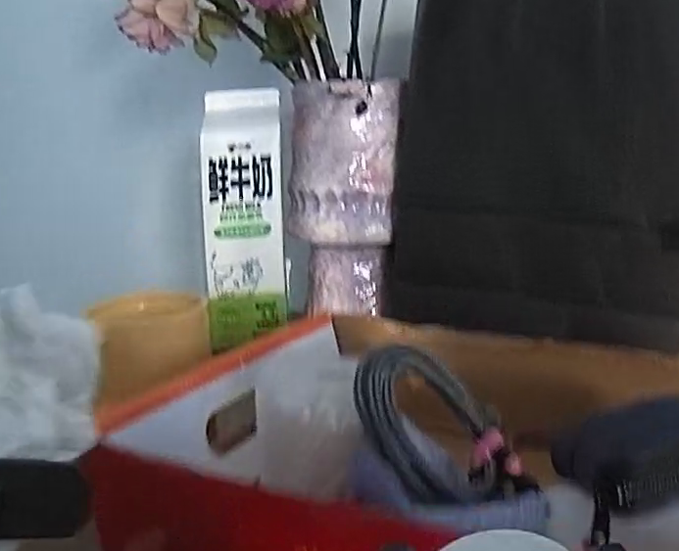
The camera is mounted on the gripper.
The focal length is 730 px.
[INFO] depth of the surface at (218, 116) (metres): 0.655
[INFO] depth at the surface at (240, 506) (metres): 0.256
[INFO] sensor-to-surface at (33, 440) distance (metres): 0.169
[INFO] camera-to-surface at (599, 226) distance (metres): 0.533
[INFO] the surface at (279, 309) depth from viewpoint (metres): 0.674
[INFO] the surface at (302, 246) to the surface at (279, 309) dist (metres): 0.072
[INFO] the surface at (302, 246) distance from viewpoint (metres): 0.709
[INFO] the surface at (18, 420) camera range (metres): 0.170
